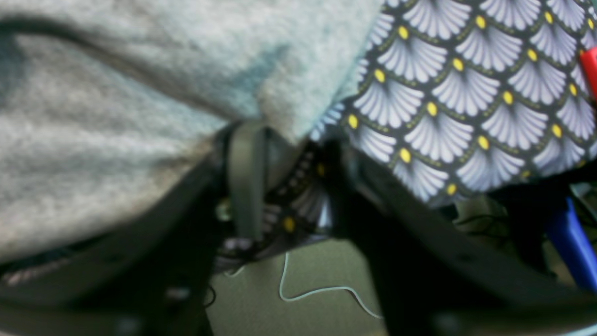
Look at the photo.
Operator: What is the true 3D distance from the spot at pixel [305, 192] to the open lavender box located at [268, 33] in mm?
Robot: Not in view
Operator: floor visible?
Robot: Yes
Operator: What is the direct line distance between the spot at pixel [516, 162] and the spot at pixel [430, 216] in mm?
Robot: ~140 mm
Operator: Give the 3D distance separating the spot at pixel [29, 114] and the spot at pixel [293, 302]. Report lengths in mm.
Robot: ~828 mm
